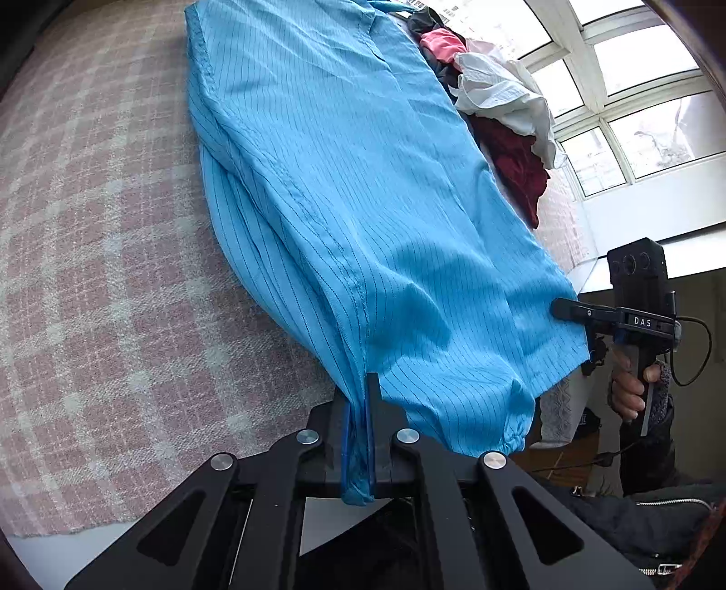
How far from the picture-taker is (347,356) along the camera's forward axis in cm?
11.1

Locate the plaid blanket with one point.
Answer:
[90, 254]

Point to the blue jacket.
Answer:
(345, 218)

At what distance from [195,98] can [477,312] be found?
0.816 feet

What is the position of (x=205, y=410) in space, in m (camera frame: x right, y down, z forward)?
(-0.079, 0.054, 0.122)

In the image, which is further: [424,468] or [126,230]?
[126,230]

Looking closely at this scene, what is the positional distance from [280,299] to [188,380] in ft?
0.222

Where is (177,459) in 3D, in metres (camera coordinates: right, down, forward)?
(-0.095, 0.080, 0.107)

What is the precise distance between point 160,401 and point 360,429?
10.2 cm

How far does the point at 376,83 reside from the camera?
218 millimetres

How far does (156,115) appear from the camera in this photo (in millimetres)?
122

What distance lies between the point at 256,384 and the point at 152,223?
0.109 meters

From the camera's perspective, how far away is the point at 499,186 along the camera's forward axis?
370 mm

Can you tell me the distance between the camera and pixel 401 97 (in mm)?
227

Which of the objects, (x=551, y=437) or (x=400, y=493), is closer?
(x=400, y=493)

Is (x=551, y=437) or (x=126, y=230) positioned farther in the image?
(x=551, y=437)

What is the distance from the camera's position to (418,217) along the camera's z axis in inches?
7.12

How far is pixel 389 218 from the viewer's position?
0.540ft

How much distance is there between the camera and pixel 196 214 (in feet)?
0.450
